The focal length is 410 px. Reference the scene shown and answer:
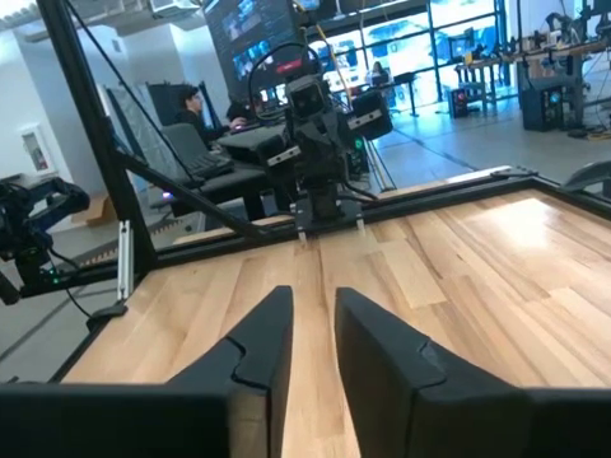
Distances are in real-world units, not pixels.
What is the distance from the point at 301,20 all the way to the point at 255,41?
0.794 ft

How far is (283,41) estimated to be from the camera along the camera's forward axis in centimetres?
115.6

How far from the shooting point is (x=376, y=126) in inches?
23.31

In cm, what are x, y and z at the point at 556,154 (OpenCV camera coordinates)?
(216.3, -64.2, 366.5)

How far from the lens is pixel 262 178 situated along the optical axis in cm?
118.6

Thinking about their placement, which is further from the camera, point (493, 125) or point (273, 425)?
point (493, 125)

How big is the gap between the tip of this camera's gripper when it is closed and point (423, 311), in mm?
383

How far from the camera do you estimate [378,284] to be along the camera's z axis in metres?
0.542

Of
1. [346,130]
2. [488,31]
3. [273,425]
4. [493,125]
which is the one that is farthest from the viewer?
[493,125]

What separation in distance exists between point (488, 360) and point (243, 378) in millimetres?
366

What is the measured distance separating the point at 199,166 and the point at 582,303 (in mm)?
1057

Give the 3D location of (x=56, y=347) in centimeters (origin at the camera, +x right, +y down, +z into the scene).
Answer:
(-40.6, 19.4, 64.6)

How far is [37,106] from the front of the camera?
12.907ft

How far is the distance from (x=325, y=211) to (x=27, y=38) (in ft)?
14.232

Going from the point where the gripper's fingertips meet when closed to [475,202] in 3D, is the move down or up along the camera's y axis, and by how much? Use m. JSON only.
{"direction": "up", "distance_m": 0.065}

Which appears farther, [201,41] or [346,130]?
[201,41]

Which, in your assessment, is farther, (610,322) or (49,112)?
(49,112)

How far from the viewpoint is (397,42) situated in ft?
15.514

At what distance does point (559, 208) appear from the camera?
64.2 cm

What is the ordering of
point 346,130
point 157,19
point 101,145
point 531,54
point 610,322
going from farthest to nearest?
point 531,54 → point 157,19 → point 101,145 → point 346,130 → point 610,322

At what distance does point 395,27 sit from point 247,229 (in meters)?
4.651

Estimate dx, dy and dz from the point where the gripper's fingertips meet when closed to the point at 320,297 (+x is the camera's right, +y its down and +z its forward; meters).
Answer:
(0.014, 0.070, 0.433)

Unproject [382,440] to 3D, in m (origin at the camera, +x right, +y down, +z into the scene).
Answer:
(0.013, 0.037, 0.072)

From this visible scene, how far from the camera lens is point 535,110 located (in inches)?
179.30

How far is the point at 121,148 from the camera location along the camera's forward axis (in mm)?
710

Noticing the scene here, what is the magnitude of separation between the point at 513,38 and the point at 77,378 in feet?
17.659

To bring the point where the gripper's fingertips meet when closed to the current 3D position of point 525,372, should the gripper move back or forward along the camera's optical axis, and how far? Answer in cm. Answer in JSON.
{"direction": "forward", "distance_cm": 23.9}
